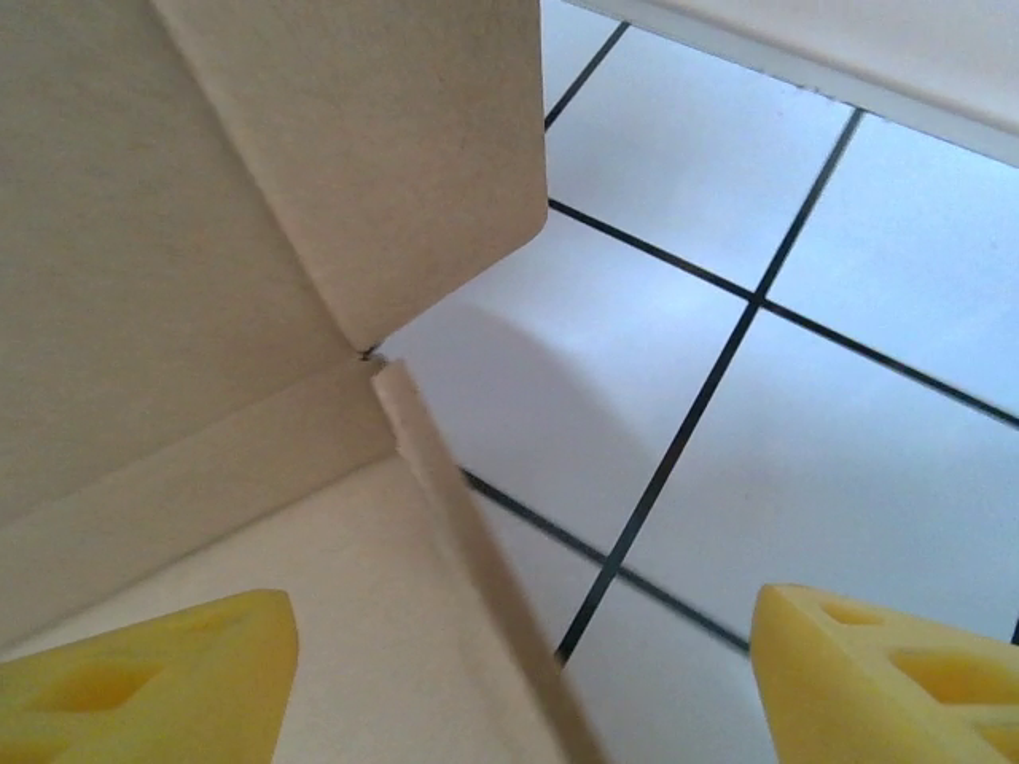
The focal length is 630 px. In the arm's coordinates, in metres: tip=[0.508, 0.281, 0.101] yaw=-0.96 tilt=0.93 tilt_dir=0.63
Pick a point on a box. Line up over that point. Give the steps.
Box: pixel (245, 187)
Spot straight below the gripper: (529, 658)
Error right in the image: about -0.038 m
Error up in the image: about 0.056 m
Image right, in the arm's axes = (cos(yaw), sin(yaw)) = (cos(-0.96), sin(-0.96)) = (0.574, -0.819)
Image up, in the arm's axes = (-sin(yaw), cos(yaw)) = (0.819, 0.574)
Move = error right * image right + error up * image up = -0.038 * (0.574, -0.819) + 0.056 * (0.819, 0.574) = (0.024, 0.063) m
New position = tip + move = (0.508, 0.281) + (0.024, 0.063) = (0.532, 0.344) m
Distance to move = sqrt(0.024^2 + 0.063^2) = 0.067 m
Already lined up (within 0.02 m)? 0.067 >= 0.02, so no
